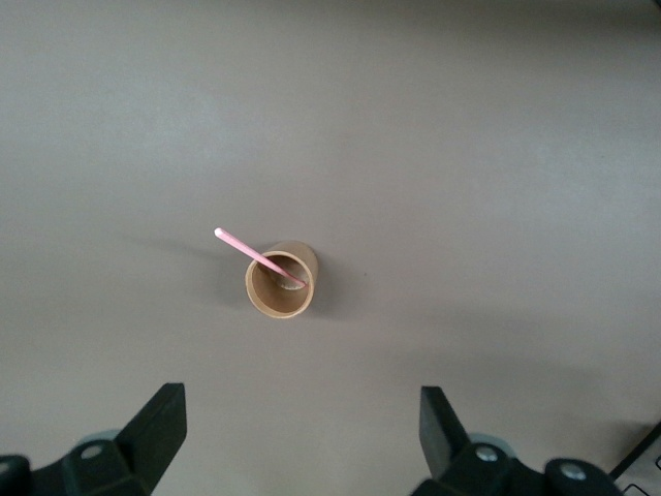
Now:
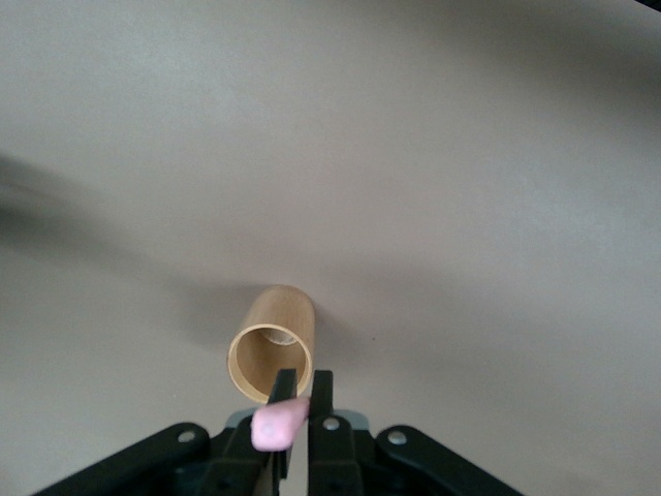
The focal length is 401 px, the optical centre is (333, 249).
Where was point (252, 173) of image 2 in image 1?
[239, 155]
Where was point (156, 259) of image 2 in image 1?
[177, 241]
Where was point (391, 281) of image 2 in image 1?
[370, 221]
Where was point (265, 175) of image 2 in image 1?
[250, 154]
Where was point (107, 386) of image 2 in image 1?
[156, 358]
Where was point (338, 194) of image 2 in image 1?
[310, 157]
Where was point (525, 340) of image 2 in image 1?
[498, 250]
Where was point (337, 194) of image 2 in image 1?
[309, 158]
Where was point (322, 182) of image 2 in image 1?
[295, 150]
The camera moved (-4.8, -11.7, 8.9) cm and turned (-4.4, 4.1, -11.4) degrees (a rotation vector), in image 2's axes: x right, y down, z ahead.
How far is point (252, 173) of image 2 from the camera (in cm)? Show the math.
In image 1: (239, 155)
Lens distortion: small
Corrected for the turn = (239, 155) rotated by (4.4, -4.1, 11.4) degrees = (230, 99)
Disparity in y = 99 − 173 = -74 px
Pixels from centre = 99 − 249 = -150 px
Depth = (focal length × move down − pixels from centre × move ahead) / disparity = (401 × (-11.7) − (-150) × 8.9) / (-74) = (-4691.7 − (-1335)) / (-74) = -3356.7 / (-74) = 45.4 cm
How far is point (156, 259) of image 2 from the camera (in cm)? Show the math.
In image 1: (177, 241)
Lens distortion: small
Corrected for the turn = (177, 241) rotated by (4.4, -4.1, 11.4) degrees = (150, 175)
Disparity in y = 175 − 259 = -84 px
Pixels from centre = 175 − 249 = -74 px
Depth = (focal length × move down − pixels from centre × move ahead) / disparity = (401 × (-11.7) − (-74) × 8.9) / (-84) = (-4691.7 − (-658.6)) / (-84) = -4033.1 / (-84) = 48.0 cm
